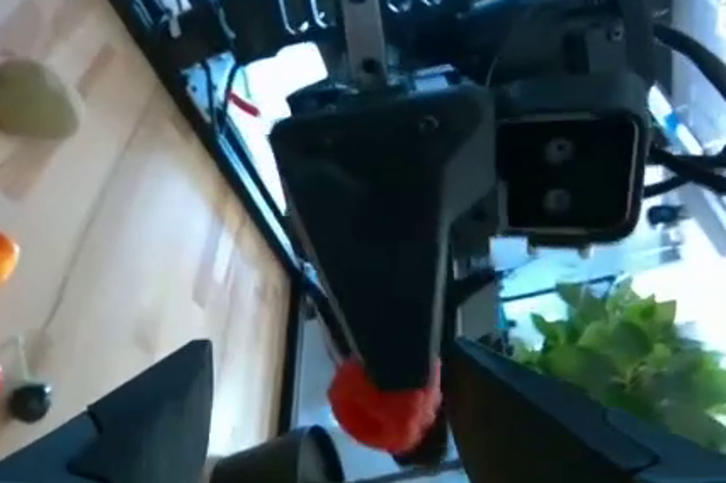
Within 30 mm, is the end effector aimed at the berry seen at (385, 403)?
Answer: yes
